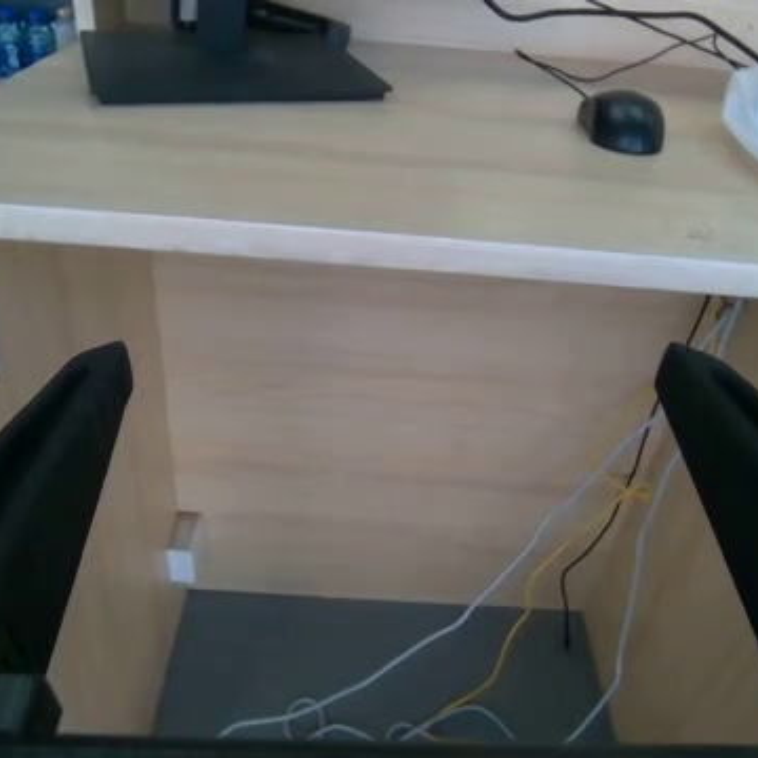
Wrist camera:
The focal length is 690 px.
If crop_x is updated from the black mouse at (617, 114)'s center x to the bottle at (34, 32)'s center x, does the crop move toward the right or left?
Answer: Left.
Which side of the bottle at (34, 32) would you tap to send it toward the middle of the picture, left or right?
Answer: Left.
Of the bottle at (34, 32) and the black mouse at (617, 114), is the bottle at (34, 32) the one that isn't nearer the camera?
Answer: Yes.
